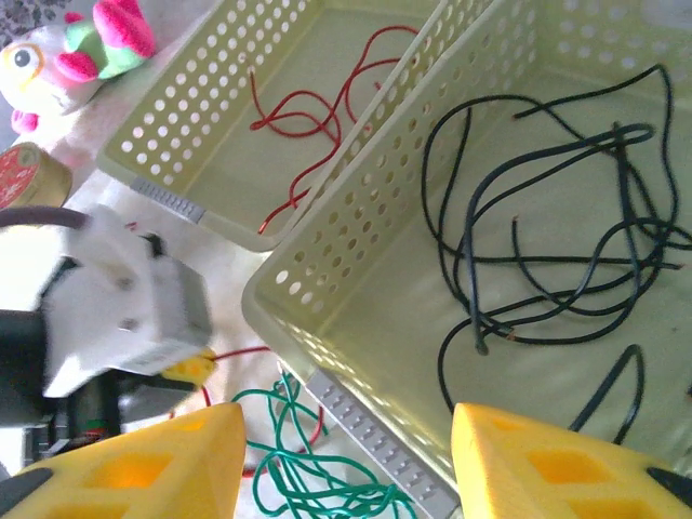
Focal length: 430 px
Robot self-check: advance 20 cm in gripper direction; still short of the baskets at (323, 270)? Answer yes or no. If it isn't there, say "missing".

no

